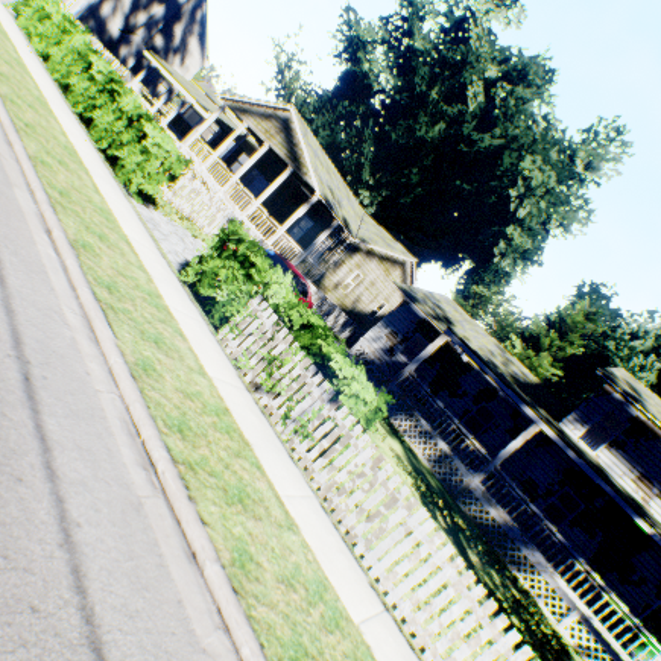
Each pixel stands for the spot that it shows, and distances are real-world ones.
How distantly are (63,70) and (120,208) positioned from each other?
29.5 ft

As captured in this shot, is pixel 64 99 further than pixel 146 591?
Yes

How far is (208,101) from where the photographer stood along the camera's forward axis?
34.2 metres

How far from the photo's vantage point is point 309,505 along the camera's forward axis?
7.13 m

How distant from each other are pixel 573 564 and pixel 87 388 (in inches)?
874

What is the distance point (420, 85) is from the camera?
175 ft

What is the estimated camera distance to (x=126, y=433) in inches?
197

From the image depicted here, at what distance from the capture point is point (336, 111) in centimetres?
5809

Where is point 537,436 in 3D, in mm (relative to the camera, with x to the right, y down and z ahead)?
(9493, 4860, 22842)

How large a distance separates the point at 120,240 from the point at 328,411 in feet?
16.6

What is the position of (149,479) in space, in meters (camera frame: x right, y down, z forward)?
(-1.78, 1.45, 4.77)

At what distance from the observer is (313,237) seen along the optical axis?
2848cm

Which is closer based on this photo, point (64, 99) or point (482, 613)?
point (482, 613)

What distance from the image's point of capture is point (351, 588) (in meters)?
6.29

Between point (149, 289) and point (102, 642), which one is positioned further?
point (149, 289)

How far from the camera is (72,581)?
3.28 meters

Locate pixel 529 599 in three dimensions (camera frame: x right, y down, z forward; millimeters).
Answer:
(6379, 8622, 16083)

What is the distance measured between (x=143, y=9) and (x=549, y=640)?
50.6 m

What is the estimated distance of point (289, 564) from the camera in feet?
18.0

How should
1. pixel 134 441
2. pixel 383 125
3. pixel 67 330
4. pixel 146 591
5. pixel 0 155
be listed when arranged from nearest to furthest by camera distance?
1. pixel 146 591
2. pixel 134 441
3. pixel 67 330
4. pixel 0 155
5. pixel 383 125

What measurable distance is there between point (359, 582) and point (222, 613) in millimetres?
2898

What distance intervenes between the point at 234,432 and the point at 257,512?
142 cm

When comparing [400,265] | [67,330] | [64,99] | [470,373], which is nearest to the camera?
[67,330]
